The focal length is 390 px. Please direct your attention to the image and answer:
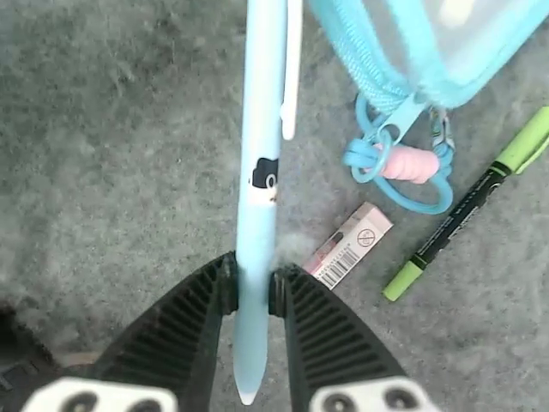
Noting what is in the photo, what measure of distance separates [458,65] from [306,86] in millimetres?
88

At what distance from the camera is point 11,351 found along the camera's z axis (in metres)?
0.202

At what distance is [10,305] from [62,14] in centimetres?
15.3

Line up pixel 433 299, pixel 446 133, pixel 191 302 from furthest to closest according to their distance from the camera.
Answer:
pixel 433 299, pixel 446 133, pixel 191 302

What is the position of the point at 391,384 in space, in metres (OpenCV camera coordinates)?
(0.022, 0.036, 0.078)

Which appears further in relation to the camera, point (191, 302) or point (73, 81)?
point (73, 81)

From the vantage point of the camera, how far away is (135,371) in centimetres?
8.1

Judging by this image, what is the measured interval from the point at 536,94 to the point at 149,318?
0.234 meters

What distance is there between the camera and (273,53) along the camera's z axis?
10.8 centimetres

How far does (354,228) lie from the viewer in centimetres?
20.6

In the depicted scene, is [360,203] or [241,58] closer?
[241,58]

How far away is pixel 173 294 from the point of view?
0.105m

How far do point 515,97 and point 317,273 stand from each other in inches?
5.86

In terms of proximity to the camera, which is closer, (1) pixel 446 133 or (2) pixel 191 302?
(2) pixel 191 302

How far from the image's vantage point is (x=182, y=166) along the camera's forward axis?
0.669ft

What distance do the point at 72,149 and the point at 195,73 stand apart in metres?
0.073

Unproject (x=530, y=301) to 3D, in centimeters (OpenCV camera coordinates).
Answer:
(15.6, 6.0, 24.5)

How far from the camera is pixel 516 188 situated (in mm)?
229

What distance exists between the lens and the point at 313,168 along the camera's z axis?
0.697 feet

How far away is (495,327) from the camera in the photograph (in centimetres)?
24.5

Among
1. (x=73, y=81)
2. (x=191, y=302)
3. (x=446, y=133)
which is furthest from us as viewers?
(x=446, y=133)

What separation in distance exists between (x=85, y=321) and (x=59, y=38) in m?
0.147

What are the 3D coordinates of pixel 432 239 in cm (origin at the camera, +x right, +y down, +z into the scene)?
(8.7, 1.9, 22.5)
